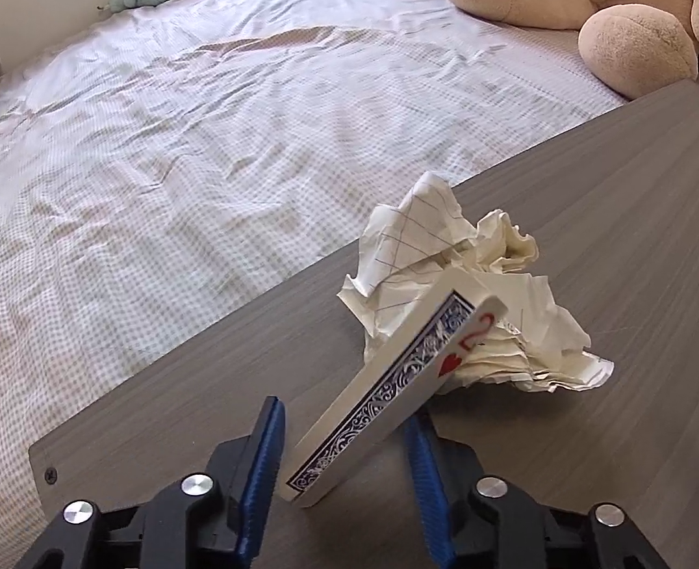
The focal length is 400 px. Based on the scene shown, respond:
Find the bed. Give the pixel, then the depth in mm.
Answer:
(210, 149), 388 mm

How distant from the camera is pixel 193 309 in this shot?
0.276 metres

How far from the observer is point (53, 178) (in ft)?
1.299

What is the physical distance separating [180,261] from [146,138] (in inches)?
8.78

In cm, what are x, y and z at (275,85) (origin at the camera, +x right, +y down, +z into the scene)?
(-9.4, -25.9, 46.6)

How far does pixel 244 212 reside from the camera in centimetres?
32.3

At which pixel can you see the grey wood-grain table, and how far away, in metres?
(633,279), 0.162 metres

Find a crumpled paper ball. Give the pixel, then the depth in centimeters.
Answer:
(531,326), 11.5 centimeters

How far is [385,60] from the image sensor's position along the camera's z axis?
50.3 centimetres

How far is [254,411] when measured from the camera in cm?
13.5

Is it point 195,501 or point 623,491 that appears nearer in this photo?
point 195,501

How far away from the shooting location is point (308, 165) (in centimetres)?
35.7

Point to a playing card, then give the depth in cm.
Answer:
[393,389], 9.9 cm

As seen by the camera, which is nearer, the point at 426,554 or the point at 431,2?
the point at 426,554

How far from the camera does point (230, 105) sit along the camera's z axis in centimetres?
44.2

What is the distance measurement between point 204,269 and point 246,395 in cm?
18.4

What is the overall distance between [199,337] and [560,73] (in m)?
0.661

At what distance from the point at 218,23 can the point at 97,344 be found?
0.733m

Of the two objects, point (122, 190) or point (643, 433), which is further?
point (122, 190)

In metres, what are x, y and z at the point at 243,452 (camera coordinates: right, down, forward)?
(-0.026, 0.041, 0.089)

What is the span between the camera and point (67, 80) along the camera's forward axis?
2.040ft
